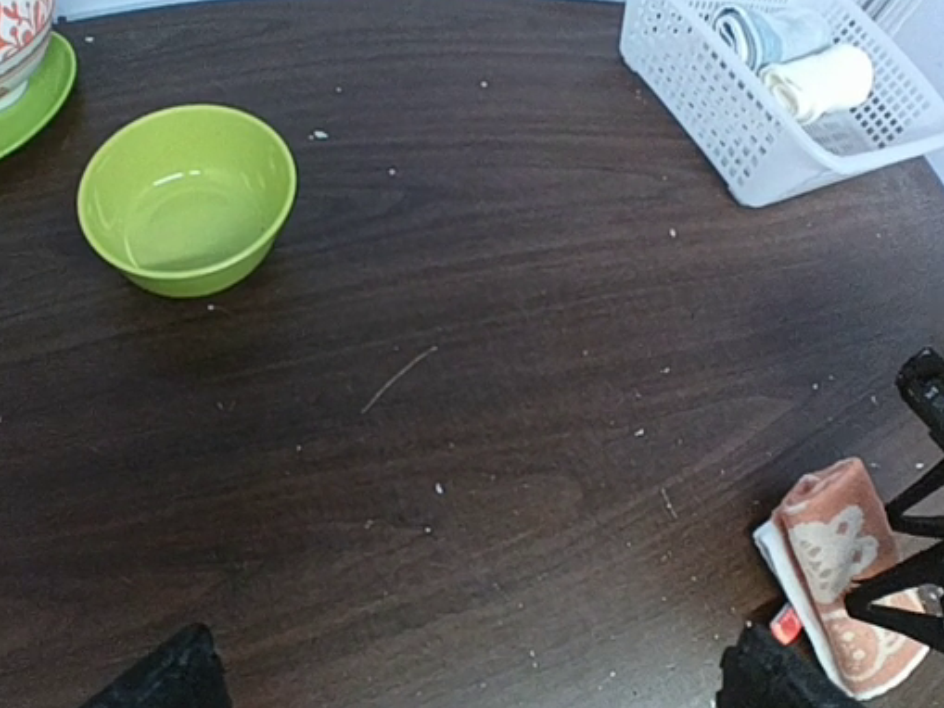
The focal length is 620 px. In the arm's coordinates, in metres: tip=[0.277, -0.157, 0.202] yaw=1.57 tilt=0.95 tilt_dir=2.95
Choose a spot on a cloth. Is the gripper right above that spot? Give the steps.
Cloth: pixel (826, 540)
Spot straight below the gripper: (368, 662)
Error right in the picture ≈ 0.238 m
Error up in the picture ≈ 0.051 m
Picture right, in the arm's axes = (cos(yaw), sin(yaw)) = (cos(1.57), sin(1.57)) = (0.001, 1.000)
Picture up, in the arm's axes = (-sin(yaw), cos(yaw)) = (-1.000, 0.001)
Move = error right · picture right + error up · picture up = 0.238 · (0.001, 1.000) + 0.051 · (-1.000, 0.001) = (-0.051, 0.238) m
Target = tip + move = (0.277, -0.157) + (-0.051, 0.238) = (0.226, 0.081) m
Distance to move = √((-0.051)² + 0.238²) = 0.243 m
Lined up (within 0.02 m)? 0.243 ≥ 0.02, so no
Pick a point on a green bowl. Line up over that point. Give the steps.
Green bowl: pixel (186, 197)
Spot straight below the gripper: (368, 662)
Error right in the picture ≈ -0.124 m
Error up in the picture ≈ 0.230 m
Picture right, in the arm's axes = (cos(yaw), sin(yaw)) = (cos(1.57), sin(1.57)) = (0.001, 1.000)
Picture up, in the arm's axes = (-sin(yaw), cos(yaw)) = (-1.000, 0.001)
Move = error right · picture right + error up · picture up = -0.124 · (0.001, 1.000) + 0.230 · (-1.000, 0.001) = (-0.230, -0.124) m
Target = tip + move = (0.277, -0.157) + (-0.230, -0.124) = (0.047, -0.281) m
Distance to move = √((-0.230)² + (-0.124)²) = 0.261 m
Already lined up (within 0.02 m)? 0.261 ≥ 0.02, so no
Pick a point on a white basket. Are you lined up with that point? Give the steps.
White basket: pixel (772, 160)
Spot straight below the gripper: (368, 662)
Error right in the picture ≈ 0.252 m
Error up in the picture ≈ 0.310 m
Picture right, in the arm's axes = (cos(yaw), sin(yaw)) = (cos(1.57), sin(1.57)) = (0.001, 1.000)
Picture up, in the arm's axes = (-sin(yaw), cos(yaw)) = (-1.000, 0.001)
Move = error right · picture right + error up · picture up = 0.252 · (0.001, 1.000) + 0.310 · (-1.000, 0.001) = (-0.310, 0.252) m
Target = tip + move = (0.277, -0.157) + (-0.310, 0.252) = (-0.033, 0.095) m
Distance to move = √((-0.310)² + 0.252²) = 0.400 m
Lined up (within 0.02 m)? 0.400 ≥ 0.02, so no
